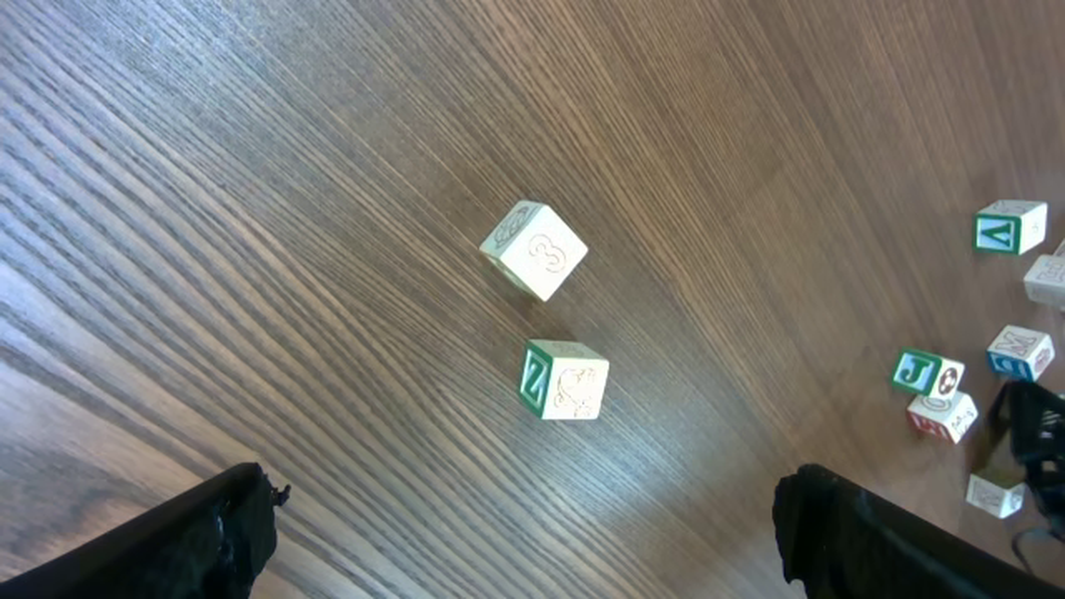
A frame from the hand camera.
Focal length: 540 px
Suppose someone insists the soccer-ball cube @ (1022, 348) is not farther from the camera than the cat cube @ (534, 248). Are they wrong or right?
Wrong.
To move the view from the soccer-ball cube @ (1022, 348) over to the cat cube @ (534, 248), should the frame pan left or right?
Left.
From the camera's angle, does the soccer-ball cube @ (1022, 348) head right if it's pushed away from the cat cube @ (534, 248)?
Yes.
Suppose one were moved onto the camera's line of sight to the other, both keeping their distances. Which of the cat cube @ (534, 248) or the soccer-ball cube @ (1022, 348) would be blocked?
The soccer-ball cube.
